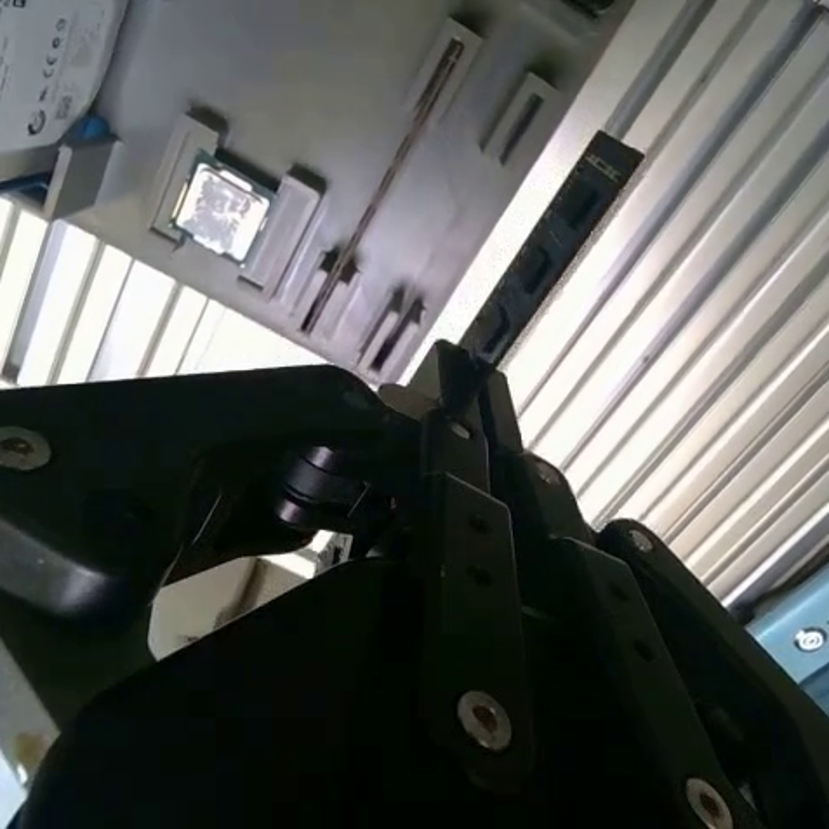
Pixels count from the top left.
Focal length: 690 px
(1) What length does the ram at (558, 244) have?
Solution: I'd guess 5.1cm.
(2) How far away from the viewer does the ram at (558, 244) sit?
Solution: Looks like 13.5cm.
